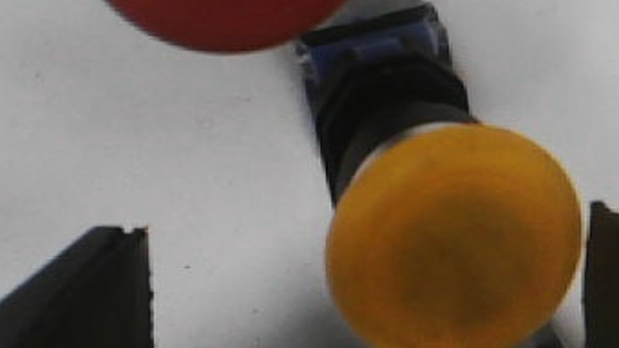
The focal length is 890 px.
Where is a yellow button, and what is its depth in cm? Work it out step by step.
Position in the image: (457, 234)
Endpoints: (334, 293), (576, 196)
Size in the image = √((576 - 334)² + (293 - 196)²) = 261 px
Physical size ≈ 3.7 cm
Depth = focal length · physical size / size in the image = 890 · 3.7 / 261 = 12.6 cm
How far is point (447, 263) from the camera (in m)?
0.13
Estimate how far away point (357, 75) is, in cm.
16.2
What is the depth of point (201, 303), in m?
0.21
